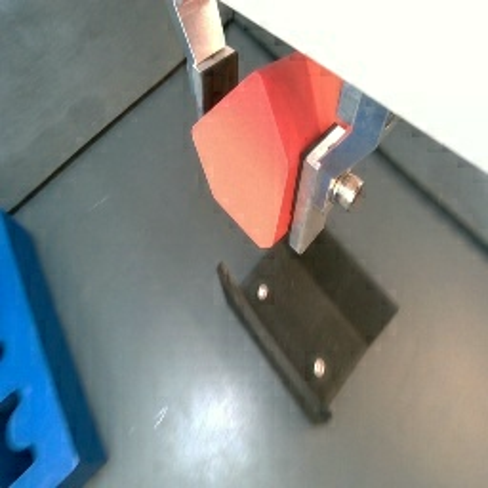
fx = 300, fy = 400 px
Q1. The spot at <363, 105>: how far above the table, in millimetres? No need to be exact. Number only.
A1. 225

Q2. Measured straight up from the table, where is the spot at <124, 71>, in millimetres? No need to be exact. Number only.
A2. 30

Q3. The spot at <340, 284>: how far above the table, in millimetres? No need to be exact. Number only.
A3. 20

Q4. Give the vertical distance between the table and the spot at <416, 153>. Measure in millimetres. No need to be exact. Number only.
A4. 21

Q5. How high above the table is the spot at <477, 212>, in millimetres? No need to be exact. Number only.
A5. 18

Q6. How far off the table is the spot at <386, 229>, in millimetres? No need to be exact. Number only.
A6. 0

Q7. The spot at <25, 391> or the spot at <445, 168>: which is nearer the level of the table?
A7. spot at <445, 168>

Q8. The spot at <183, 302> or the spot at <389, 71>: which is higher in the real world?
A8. spot at <389, 71>

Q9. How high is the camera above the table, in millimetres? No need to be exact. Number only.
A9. 299

